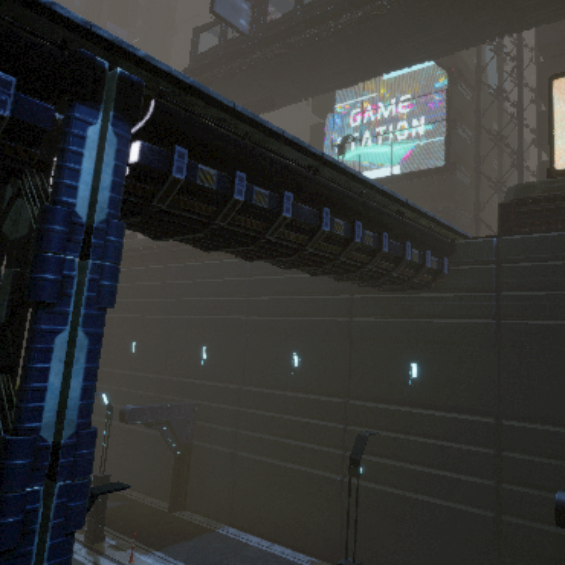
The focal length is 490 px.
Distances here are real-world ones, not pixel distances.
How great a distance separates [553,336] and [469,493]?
5.75 m

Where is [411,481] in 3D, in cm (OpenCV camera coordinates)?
(454, 687, 1678)

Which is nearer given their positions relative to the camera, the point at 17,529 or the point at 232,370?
the point at 17,529

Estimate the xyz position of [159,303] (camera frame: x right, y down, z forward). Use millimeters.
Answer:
(-6541, 1049, 28423)

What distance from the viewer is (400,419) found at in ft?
57.0

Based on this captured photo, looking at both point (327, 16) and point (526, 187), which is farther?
point (327, 16)

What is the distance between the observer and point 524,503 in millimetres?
14159

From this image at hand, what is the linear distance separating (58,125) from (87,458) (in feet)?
19.3

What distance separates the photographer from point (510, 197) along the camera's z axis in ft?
53.1

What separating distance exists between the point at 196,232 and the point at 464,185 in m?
24.4

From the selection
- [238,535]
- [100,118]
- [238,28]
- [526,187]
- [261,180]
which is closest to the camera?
[100,118]

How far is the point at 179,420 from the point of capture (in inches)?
957

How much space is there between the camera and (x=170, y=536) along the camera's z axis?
21.4 metres

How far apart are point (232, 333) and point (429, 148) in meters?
16.8

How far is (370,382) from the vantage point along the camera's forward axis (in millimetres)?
18677

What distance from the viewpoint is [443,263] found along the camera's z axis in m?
16.1

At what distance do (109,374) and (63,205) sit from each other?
83.0 feet

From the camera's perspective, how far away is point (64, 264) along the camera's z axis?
23.7 ft

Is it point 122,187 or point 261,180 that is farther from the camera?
point 261,180

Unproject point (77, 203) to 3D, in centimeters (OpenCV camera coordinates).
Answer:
(-282, -113, 736)

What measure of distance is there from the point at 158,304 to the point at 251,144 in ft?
64.0

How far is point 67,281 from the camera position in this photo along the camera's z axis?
7.26 m

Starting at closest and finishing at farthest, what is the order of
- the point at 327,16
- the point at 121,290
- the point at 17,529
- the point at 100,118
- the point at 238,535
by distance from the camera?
the point at 17,529
the point at 100,118
the point at 238,535
the point at 327,16
the point at 121,290
